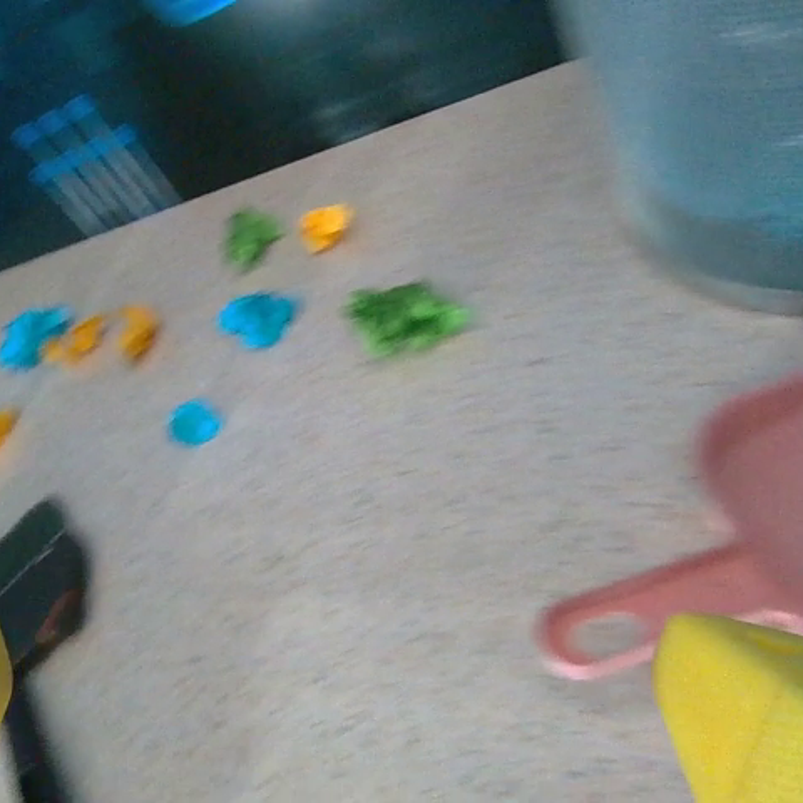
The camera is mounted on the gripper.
<question>Ranking the objects by how close they appear to the image's bottom edge, closest first, does the pink dustpan rank above the green scrap near (409, 315)?</question>
<answer>yes</answer>
<question>Viewed upside down, would the green scrap near (409, 315) look higher in the photo than the pink dustpan?</question>
<answer>no</answer>
<question>Would an on-camera flash light the pink dustpan less strongly than the green scrap near (409, 315)?</question>
<answer>no</answer>
<question>One person says the green scrap near (409, 315) is left of the pink dustpan in the camera view; another says right. Which word did the correct person use: right or left?</question>
<answer>left</answer>
<question>If the photo is rotated 180 degrees, on which side of the green scrap near (409, 315) does the pink dustpan appear, right or left?</question>
<answer>left</answer>
